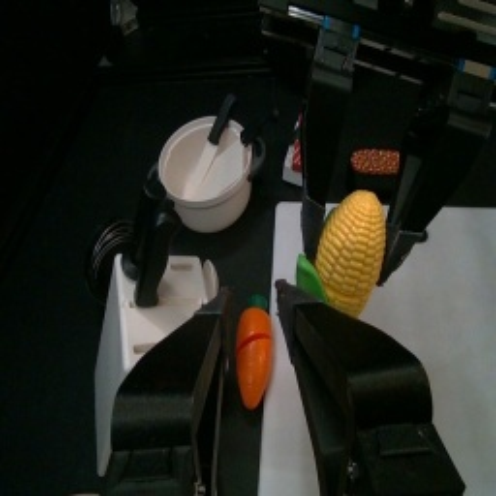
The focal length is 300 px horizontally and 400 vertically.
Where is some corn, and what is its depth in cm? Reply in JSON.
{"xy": [349, 252], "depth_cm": 13.8}
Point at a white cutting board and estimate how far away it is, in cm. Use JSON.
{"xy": [440, 303], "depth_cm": 29.6}
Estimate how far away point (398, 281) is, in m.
0.312
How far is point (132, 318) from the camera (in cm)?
18.5
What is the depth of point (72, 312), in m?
0.332
